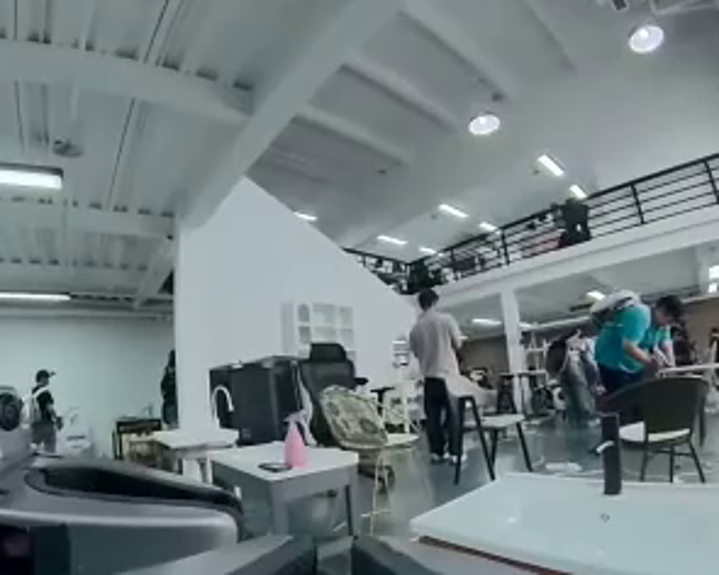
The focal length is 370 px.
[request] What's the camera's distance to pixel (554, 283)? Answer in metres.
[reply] 6.58 m.
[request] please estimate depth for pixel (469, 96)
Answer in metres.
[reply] 6.72 m.
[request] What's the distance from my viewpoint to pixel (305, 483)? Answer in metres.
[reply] 1.18 m.
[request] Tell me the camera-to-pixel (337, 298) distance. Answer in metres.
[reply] 5.27 m.
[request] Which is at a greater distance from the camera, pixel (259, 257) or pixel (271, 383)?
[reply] Pixel (259, 257).
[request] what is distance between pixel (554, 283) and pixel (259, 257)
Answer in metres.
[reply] 5.28 m.
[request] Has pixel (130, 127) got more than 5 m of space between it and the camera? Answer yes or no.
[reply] No.
